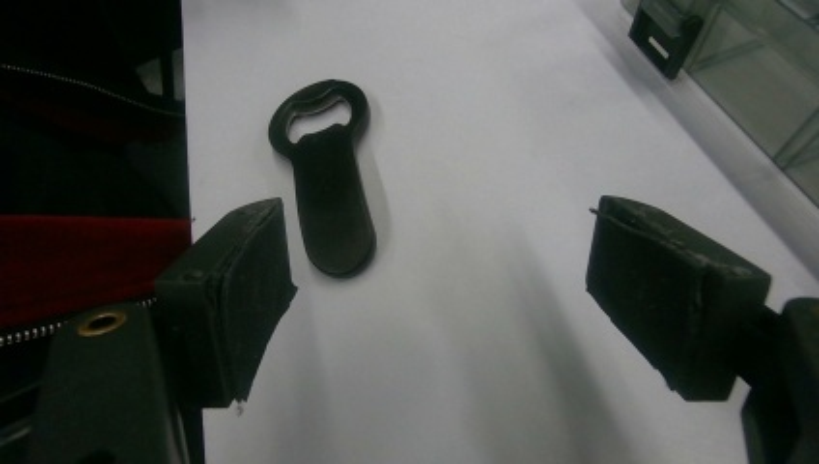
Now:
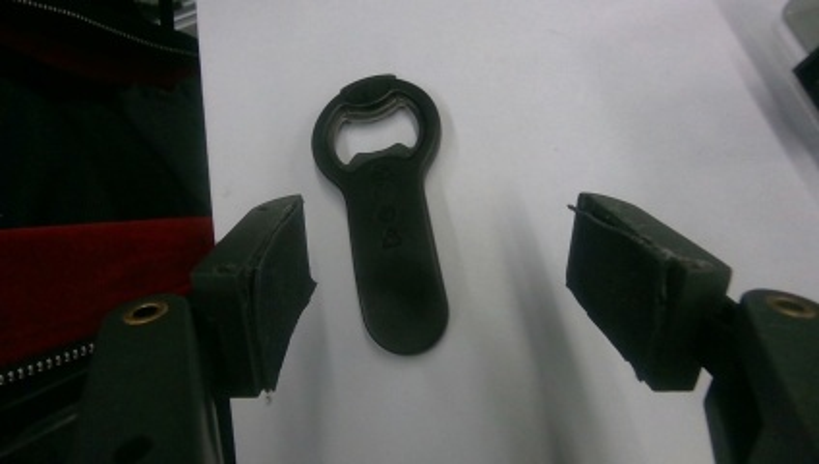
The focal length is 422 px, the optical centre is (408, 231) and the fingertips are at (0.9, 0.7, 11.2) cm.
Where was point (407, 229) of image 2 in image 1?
[341, 181]
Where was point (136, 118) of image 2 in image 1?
[134, 162]
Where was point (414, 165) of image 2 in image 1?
[348, 136]
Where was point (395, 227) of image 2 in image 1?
[331, 178]
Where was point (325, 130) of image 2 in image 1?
[279, 123]
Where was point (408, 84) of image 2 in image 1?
[345, 82]
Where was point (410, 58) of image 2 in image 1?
[347, 67]
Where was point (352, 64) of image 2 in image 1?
[302, 77]
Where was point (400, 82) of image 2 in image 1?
[339, 82]
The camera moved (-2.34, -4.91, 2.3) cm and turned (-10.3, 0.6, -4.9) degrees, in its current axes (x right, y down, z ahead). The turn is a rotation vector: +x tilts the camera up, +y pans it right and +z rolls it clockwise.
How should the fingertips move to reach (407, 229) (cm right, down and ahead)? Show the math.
Same point in image 1: (341, 181)
Lens distortion: small
With the camera's turn undone = (341, 181) rotated by (10.3, -0.6, 4.9) degrees = (342, 95)
Disparity in y = 95 − 229 = -134 px
Pixels from centre = 95 − 231 = -136 px
Depth = (focal length × move down − pixels from centre × move ahead) / disparity = (422 × (-4.91) − (-136) × 2.3) / (-134) = (-2072.02 − (-312.8)) / (-134) = -1759.22 / (-134) = 13.1 cm
Right of the camera = (x − centre x) × depth / focal length = (407 − 408) × 13.1 / 422 = 0.0 cm
Down from the camera = (y − centre y) × depth / focal length = (229 − 231) × 13.1 / 422 = -0.1 cm
From the fingertips = (right, down, depth) − fingertips = (0.0, -0.1, 13.1) − (0.9, 0.7, 11.2) = (-0.9, -0.8, 1.9) cm
If I closed now, would that point be between the fingertips? no
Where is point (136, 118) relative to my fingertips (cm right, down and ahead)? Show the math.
Same point in image 1: (134, 162)
Lens distortion: small
With the camera's turn undone = (134, 162) rotated by (10.3, -0.6, 4.9) degrees = (124, 55)
Disparity in y = 55 − 118 = -63 px
Pixels from centre = 55 − 231 = -176 px
Depth = (focal length × move down − pixels from centre × move ahead) / disparity = (422 × (-4.91) − (-176) × 2.3) / (-63) = (-2072.02 − (-404.8)) / (-63) = -1667.22 / (-63) = 26.5 cm
Right of the camera ≈ -17.3 cm
Down from the camera ≈ -7.2 cm
From the fingertips = (right, down, depth) − fingertips = (-17.3, -7.2, 26.5) − (0.9, 0.7, 11.2) = (-18.2, -7.9, 15.3) cm
If I closed now, would that point be between the fingertips? no
